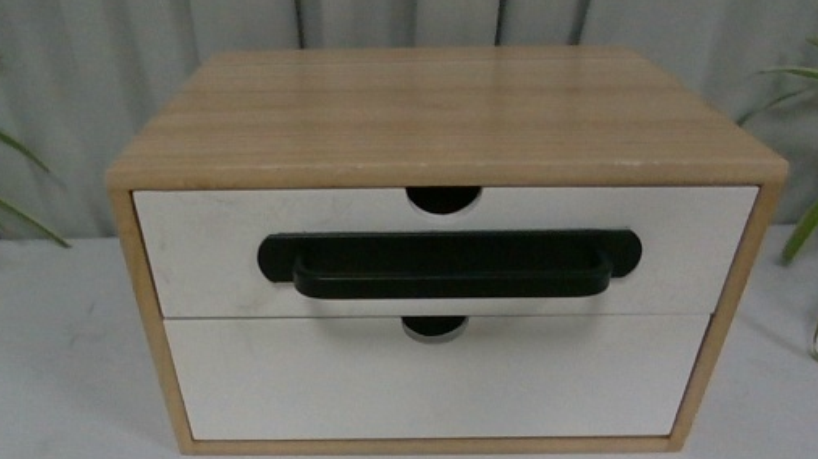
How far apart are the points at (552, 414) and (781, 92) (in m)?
0.44
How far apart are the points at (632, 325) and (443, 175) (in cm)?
14.1
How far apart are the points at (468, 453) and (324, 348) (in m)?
0.13
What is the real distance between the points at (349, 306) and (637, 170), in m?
0.17
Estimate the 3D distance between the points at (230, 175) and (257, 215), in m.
0.03
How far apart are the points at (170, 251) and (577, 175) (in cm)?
21.4
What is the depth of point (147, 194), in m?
0.33
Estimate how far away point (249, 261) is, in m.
0.34
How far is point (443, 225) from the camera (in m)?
0.34
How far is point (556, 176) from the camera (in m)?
0.32
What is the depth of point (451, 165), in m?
0.32
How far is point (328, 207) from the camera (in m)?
0.33
